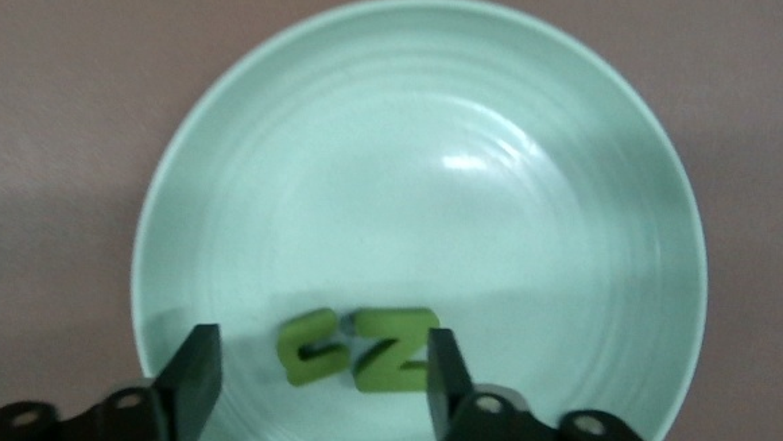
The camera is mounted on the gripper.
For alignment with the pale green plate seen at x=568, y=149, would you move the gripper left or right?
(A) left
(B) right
B
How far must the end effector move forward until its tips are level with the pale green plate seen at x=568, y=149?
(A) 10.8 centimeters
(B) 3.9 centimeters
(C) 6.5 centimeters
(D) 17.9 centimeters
B
